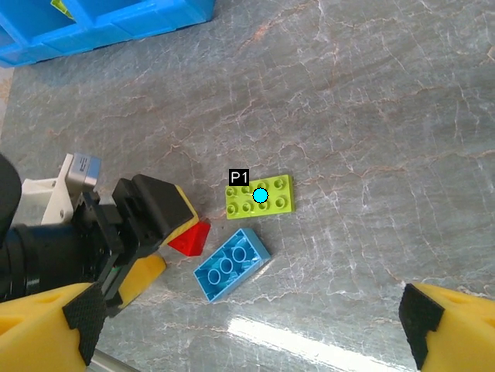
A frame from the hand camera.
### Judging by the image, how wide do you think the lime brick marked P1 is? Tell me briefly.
Just about 1.2 in.

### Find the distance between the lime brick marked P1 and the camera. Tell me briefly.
10.5 in or so.

